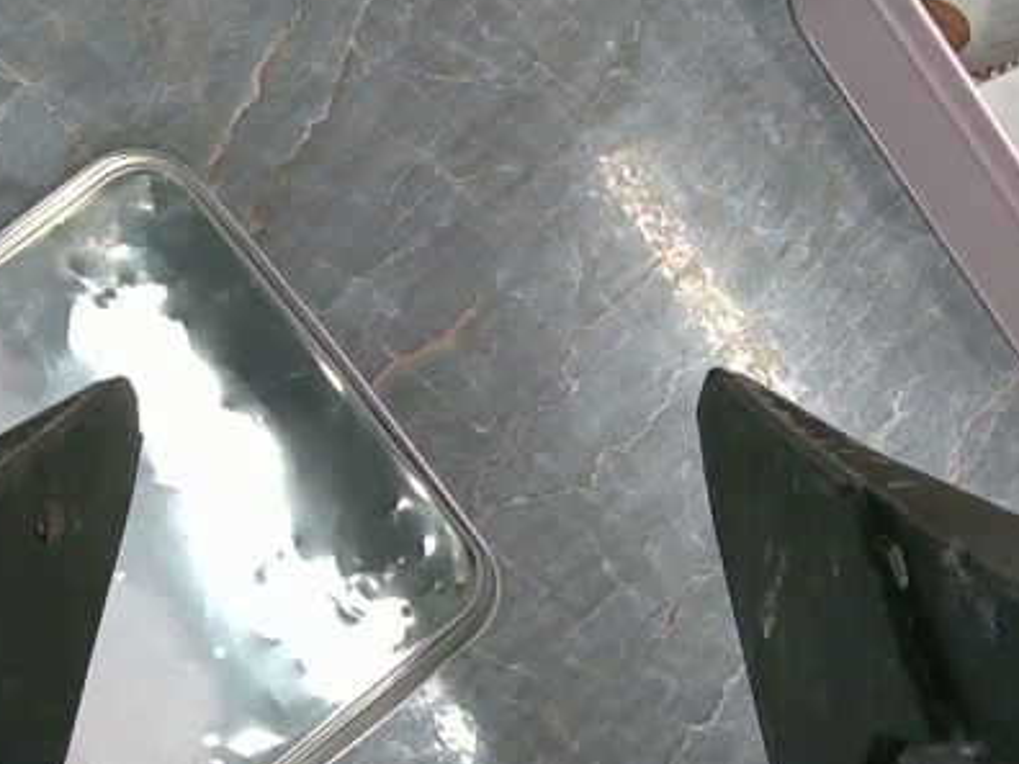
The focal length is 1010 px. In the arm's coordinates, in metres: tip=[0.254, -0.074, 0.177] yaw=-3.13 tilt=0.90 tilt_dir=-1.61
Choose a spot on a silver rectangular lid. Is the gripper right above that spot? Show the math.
Silver rectangular lid: at (181, 348)
Where the gripper would land: (391, 343)
Offset right in the image ≈ -0.065 m
Offset up in the image ≈ -0.001 m
Image right, in the arm's axes = (cos(yaw), sin(yaw)) = (cos(-3.13), sin(-3.13)) = (-1.000, -0.012)
Image up, in the arm's axes = (-sin(yaw), cos(yaw)) = (0.012, -1.000)
Move = offset right × image right + offset up × image up = -0.065 × (-1.000, -0.012) + (-0.001) × (0.012, -1.000) = (0.065, 0.002) m
Goal = tip + move = (0.254, -0.074) + (0.065, 0.002) = (0.319, -0.072) m
Length of the move = √(0.065² + 0.002²) = 0.065 m
Lined up (within 0.02 m)? 0.065 ≥ 0.02, so no
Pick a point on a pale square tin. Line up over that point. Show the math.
Pale square tin: at (953, 201)
Where the gripper would land: (391, 343)
Offset right in the image ≈ 0.175 m
Offset up in the image ≈ 0.044 m
Image right, in the arm's axes = (cos(yaw), sin(yaw)) = (cos(-3.13), sin(-3.13)) = (-1.000, -0.012)
Image up, in the arm's axes = (-sin(yaw), cos(yaw)) = (0.012, -1.000)
Move = offset right × image right + offset up × image up = 0.175 × (-1.000, -0.012) + 0.044 × (0.012, -1.000) = (-0.174, -0.046) m
Goal = tip + move = (0.254, -0.074) + (-0.174, -0.046) = (0.080, -0.120) m
Length of the move = √((-0.174)² + (-0.046)²) = 0.180 m
Lined up to begin with (within 0.02 m)? 0.180 ≥ 0.02, so no
